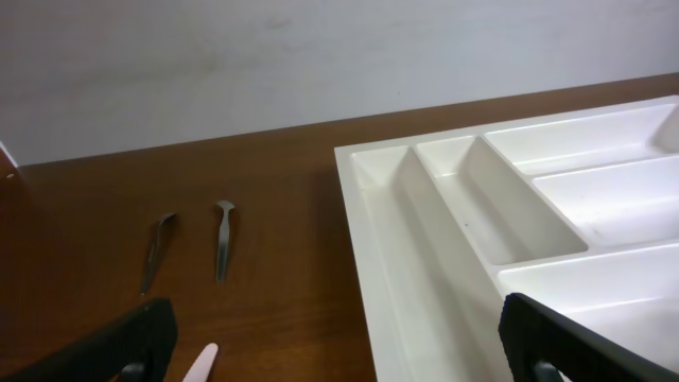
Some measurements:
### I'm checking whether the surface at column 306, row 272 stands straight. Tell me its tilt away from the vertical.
90 deg

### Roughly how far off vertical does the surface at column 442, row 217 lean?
7 deg

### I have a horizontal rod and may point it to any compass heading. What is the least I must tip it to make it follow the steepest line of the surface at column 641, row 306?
3 deg

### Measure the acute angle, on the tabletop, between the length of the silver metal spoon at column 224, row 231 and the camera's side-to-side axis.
74 deg

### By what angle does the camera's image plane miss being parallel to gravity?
35 deg

